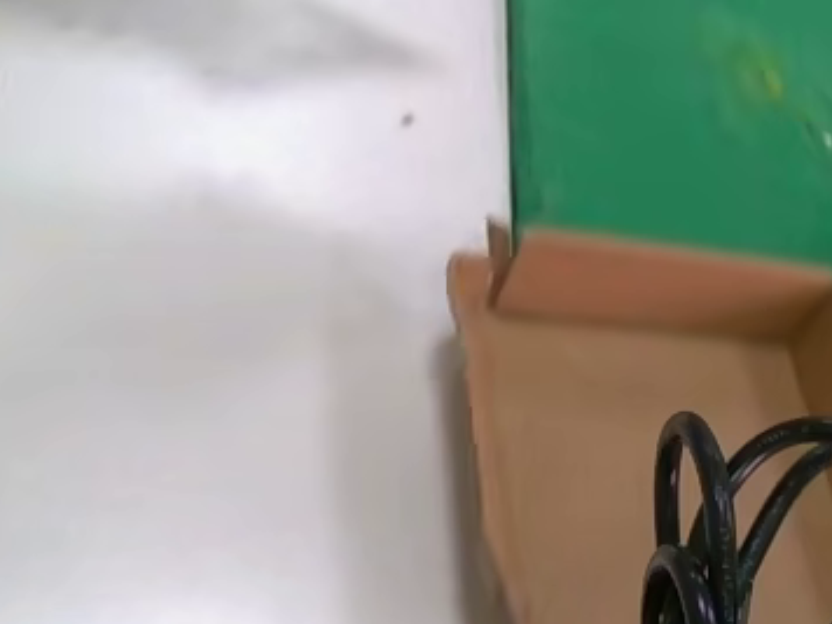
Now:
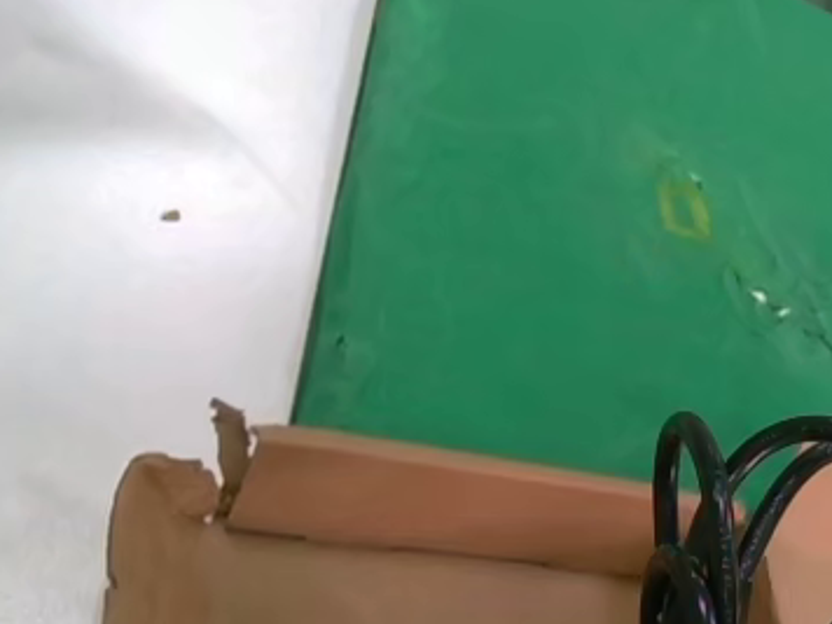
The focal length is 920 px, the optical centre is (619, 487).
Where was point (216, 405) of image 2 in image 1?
[488, 220]
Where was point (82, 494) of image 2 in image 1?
[400, 298]
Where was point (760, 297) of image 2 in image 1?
[828, 139]
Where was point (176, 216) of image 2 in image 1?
[410, 118]
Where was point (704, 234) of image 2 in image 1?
[779, 95]
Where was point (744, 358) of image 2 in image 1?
[821, 186]
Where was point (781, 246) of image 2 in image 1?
out of view
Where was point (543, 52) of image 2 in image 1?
out of view
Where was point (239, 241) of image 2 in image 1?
[453, 132]
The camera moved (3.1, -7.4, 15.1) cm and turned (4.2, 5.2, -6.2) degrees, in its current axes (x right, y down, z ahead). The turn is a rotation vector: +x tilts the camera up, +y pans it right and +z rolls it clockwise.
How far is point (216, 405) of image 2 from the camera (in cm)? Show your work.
In image 1: (488, 220)
Lens distortion: small
With the camera's turn undone = (488, 220) rotated by (-4.2, -5.2, 6.2) degrees = (431, 271)
Shift in x = 431 - 216 = 215 px
Pixels from centre = 431 - 619 = -188 px
Depth = (focal length · move right - pixels from centre · move ahead) / shift = (920 · 3.1 - (-188) · 15.1) / 215 = (2852 - (-2838.8)) / 215 = 5690.8 / 215 = 26.5 cm
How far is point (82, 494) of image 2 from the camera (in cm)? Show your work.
In image 1: (400, 298)
Lens distortion: small
With the camera's turn undone = (400, 298) rotated by (-4.2, -5.2, 6.2) degrees = (332, 336)
Shift in x = 332 - 82 = 250 px
Pixels from centre = 332 - 619 = -287 px
Depth = (focal length · move right - pixels from centre · move ahead) / shift = (920 · 3.1 - (-287) · 15.1) / 250 = (2852 - (-4333.7)) / 250 = 7185.7 / 250 = 28.7 cm
